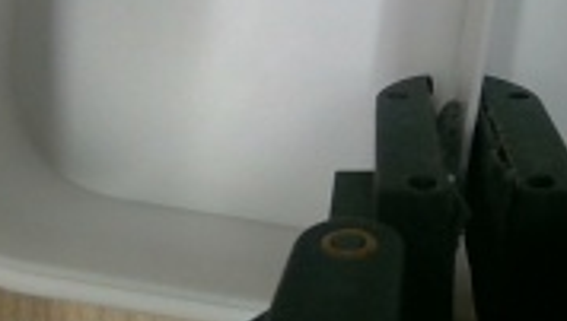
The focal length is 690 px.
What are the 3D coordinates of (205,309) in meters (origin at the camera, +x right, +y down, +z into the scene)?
(-0.009, 0.019, 0.091)

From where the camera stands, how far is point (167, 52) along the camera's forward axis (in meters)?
0.106

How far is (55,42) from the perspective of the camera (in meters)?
0.108

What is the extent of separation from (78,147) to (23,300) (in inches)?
1.44

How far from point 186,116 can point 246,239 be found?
0.068ft

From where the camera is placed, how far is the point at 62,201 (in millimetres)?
106

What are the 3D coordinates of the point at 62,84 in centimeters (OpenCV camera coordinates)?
(-3.3, -1.2, 10.9)

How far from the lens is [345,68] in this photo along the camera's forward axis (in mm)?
103

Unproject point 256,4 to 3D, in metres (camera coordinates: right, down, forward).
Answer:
(-0.004, -0.023, 0.103)

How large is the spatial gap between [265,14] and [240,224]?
3.2 cm

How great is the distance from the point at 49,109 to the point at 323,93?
41 millimetres

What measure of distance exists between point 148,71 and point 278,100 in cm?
2.0

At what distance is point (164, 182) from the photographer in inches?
4.31

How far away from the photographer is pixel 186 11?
0.105 meters

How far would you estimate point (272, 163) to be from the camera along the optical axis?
10.7 cm

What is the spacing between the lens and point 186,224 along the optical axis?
0.106m

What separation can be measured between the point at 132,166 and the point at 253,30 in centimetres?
2.8

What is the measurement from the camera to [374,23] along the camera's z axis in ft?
0.330
